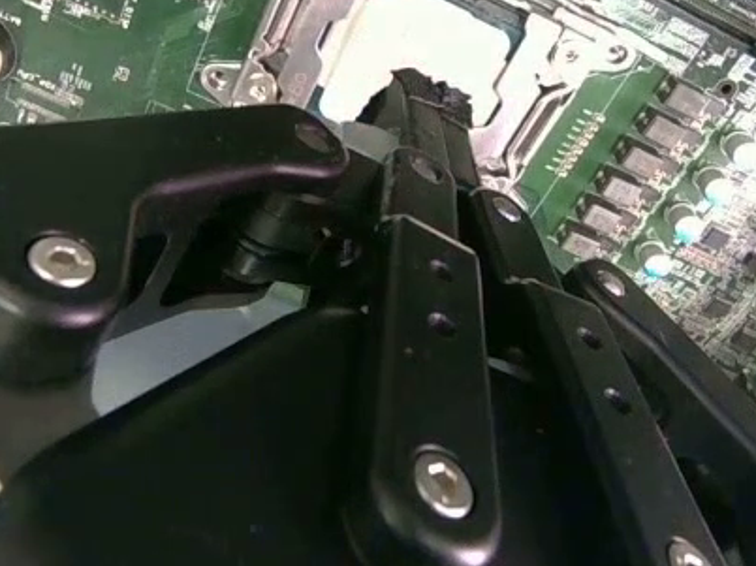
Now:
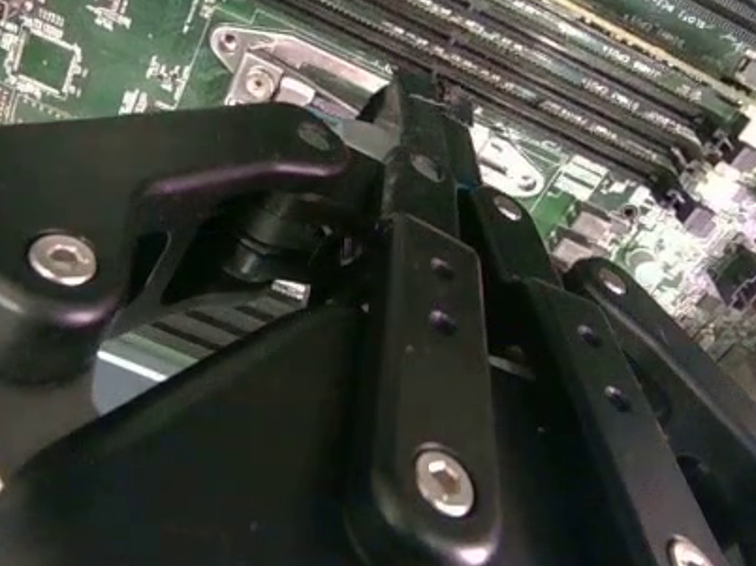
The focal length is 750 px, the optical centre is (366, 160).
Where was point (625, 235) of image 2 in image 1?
[721, 117]
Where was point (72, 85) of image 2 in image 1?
out of view
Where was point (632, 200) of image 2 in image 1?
[731, 74]
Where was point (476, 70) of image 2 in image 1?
out of view
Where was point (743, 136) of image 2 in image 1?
out of view
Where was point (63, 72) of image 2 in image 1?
out of view
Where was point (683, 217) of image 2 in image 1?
out of view
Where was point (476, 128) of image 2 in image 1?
out of view
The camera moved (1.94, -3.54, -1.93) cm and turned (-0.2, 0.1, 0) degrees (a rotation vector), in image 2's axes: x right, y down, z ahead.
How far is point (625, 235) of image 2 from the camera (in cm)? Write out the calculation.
Same point in image 1: (721, 117)
Lens distortion: small
Corrected for the turn = (721, 117) rotated by (0.2, -0.1, 0) degrees = (719, 114)
Parallax in y = 114 − 235 = -121 px
Pixels from centre = 114 − 160 = -46 px
Depth = (focal length × move down − pixels from centre × move ahead) / parallax = (750 × (-3.54) − (-46) × (-1.93)) / (-121) = (-2655 − 88.78) / (-121) = -2743.78 / (-121) = 22.7 cm
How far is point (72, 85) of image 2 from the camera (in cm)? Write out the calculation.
Same point in image 1: out of view, so can't triangulate
Depth ≈ 21.4 cm
